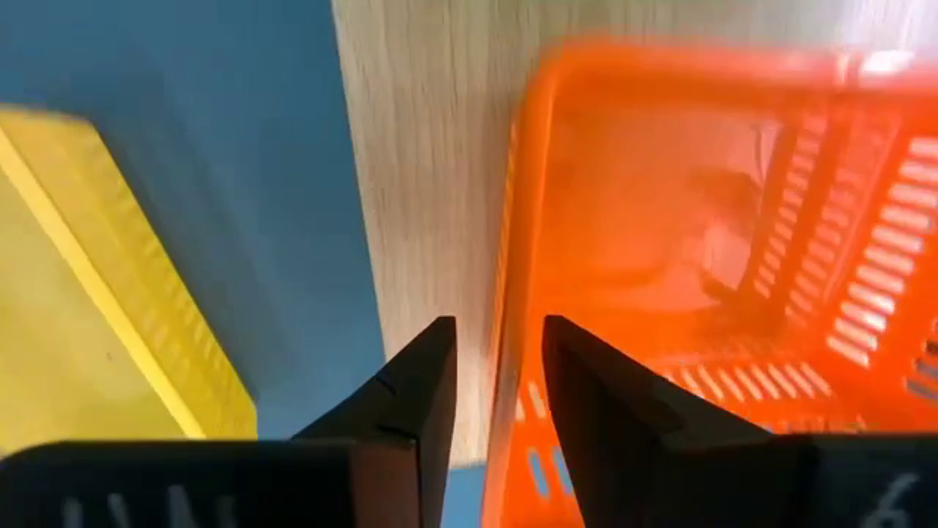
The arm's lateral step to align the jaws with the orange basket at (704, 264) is 0.076 metres to the right.
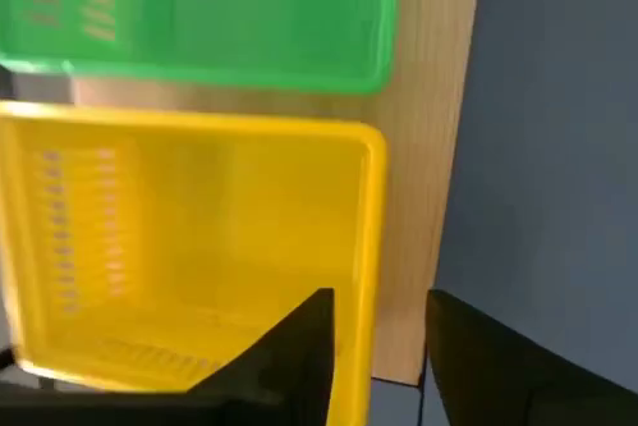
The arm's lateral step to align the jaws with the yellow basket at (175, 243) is 0.101 metres to the left.
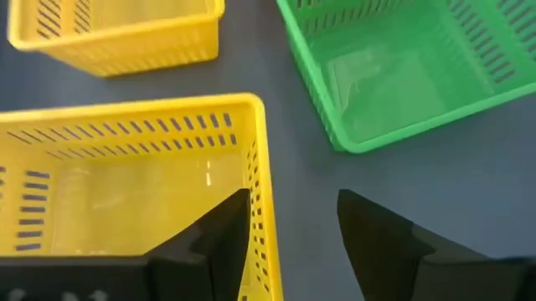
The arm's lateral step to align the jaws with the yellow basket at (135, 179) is 0.098 metres to the left.
